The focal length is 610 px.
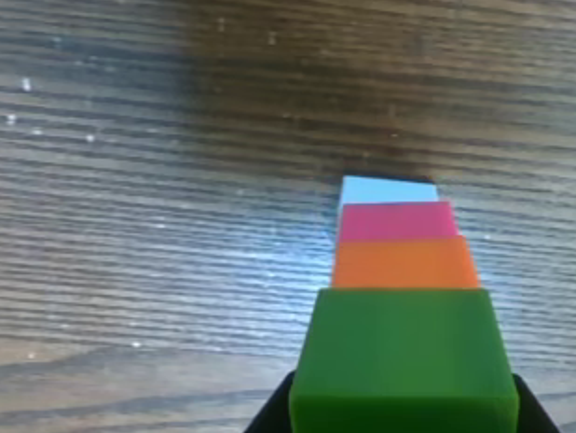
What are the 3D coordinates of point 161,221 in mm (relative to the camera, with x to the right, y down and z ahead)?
(-35, 1, 182)

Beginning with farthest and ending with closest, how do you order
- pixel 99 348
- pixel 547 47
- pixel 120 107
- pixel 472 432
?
pixel 99 348, pixel 120 107, pixel 547 47, pixel 472 432

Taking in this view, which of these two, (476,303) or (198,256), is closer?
(476,303)

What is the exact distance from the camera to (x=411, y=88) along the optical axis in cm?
15.8

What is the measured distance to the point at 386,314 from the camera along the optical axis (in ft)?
0.275

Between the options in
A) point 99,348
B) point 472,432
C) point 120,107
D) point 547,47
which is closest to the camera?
point 472,432

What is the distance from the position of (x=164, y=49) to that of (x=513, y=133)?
9.4 cm

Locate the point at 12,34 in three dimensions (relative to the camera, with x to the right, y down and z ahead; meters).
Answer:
(-0.068, -0.046, 0.169)

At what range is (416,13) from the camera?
0.151 m

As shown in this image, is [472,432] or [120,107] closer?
[472,432]

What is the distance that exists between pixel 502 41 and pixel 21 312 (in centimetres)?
16.0

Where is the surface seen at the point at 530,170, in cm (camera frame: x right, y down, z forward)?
(6.7, -1.3, 16.1)

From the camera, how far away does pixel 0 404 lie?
214mm

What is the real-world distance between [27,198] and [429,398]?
0.147 m

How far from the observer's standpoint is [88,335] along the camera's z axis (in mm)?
199

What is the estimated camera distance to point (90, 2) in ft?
0.536

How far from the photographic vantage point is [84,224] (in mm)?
186

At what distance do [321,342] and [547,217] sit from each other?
110 millimetres

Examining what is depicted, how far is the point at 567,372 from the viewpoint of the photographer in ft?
0.597

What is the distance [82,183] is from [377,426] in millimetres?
132

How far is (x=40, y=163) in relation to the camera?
181mm

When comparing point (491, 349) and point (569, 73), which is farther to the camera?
point (569, 73)

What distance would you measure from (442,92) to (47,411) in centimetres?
16.1
